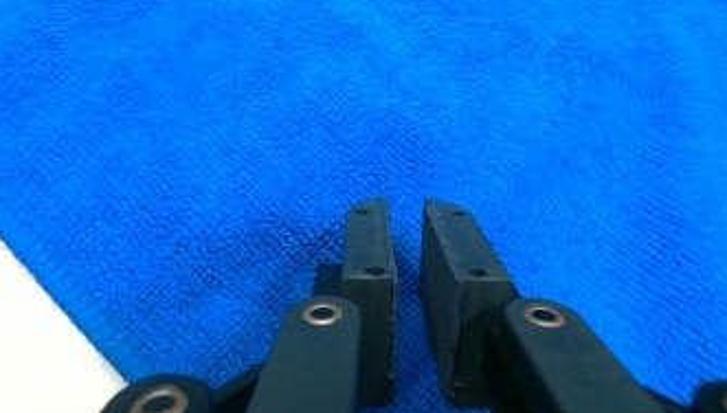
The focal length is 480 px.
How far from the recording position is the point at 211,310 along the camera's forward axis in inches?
4.14

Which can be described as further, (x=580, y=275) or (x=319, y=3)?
(x=319, y=3)

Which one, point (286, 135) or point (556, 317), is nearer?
point (556, 317)

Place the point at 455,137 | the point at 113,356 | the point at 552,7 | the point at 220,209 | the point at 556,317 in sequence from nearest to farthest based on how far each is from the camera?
the point at 556,317 → the point at 113,356 → the point at 220,209 → the point at 455,137 → the point at 552,7

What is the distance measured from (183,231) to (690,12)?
0.207 metres

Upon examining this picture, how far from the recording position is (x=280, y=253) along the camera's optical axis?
11.6 centimetres

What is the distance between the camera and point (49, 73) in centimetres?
13.6

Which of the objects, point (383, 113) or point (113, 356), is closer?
point (113, 356)

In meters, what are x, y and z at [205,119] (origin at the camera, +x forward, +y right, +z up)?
(0.138, -0.046, 0.025)

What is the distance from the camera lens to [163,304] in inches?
4.09

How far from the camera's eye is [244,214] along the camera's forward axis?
120 mm

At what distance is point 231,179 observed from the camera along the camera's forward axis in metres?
0.127

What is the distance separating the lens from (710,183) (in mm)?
149

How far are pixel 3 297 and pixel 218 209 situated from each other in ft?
0.193

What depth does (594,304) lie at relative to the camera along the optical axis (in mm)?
119

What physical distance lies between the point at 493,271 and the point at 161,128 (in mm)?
102

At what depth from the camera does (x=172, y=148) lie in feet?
0.428

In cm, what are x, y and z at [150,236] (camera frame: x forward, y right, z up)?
(11.3, -5.1, -0.7)

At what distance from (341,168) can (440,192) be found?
2.9 cm

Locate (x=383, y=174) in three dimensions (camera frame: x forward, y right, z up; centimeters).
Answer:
(13.5, 0.6, 0.9)

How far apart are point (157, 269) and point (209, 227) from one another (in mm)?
16

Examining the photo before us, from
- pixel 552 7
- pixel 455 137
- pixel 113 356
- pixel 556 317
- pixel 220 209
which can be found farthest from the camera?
pixel 552 7
